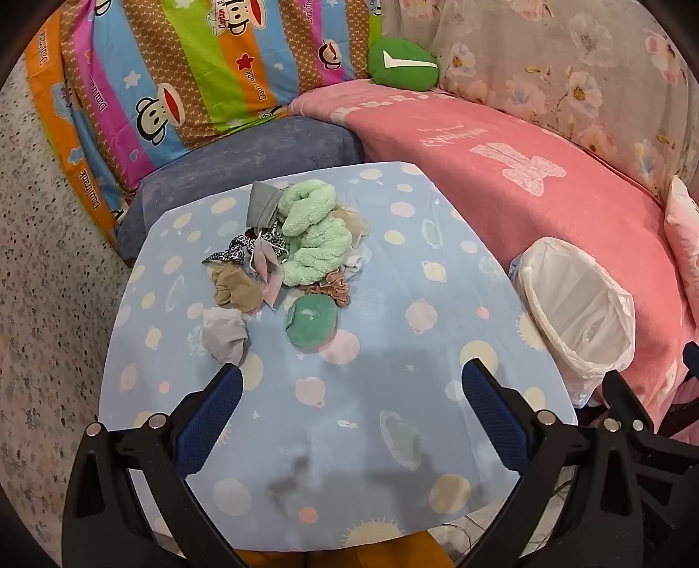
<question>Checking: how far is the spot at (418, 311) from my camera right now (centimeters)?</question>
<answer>34.2 cm</answer>
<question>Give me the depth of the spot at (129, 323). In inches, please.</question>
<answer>13.8 in</answer>
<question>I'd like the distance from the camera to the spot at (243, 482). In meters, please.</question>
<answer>0.216 m</answer>
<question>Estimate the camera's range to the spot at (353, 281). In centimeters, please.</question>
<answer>37.8 cm</answer>
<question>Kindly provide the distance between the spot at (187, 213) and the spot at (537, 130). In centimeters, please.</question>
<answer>120.3 cm</answer>
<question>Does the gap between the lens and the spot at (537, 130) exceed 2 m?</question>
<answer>No</answer>
